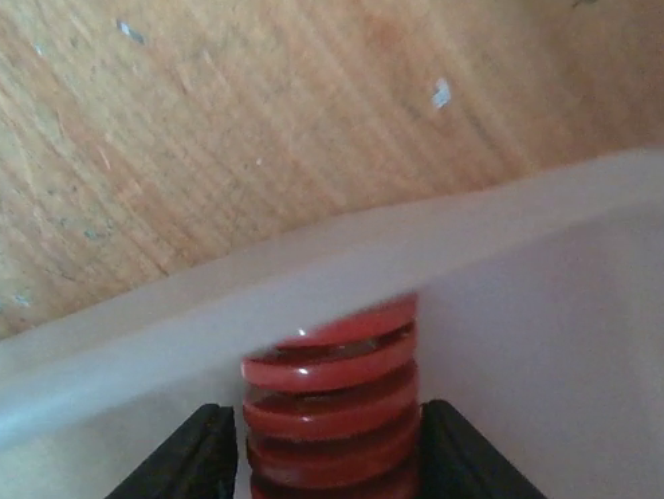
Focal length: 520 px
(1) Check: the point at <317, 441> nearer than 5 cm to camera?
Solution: No.
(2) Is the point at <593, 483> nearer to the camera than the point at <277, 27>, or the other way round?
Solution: The point at <277, 27>.
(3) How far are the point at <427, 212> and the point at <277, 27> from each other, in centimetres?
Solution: About 4.6 cm.
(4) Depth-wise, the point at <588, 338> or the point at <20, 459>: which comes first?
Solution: The point at <20, 459>.
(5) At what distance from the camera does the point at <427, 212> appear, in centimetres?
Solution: About 10.8 cm.
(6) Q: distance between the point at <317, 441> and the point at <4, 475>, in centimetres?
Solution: About 6.2 cm.
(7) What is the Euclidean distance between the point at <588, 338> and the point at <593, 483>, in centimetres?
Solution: About 3.7 cm.
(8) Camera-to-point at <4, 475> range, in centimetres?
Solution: About 9.5 cm.
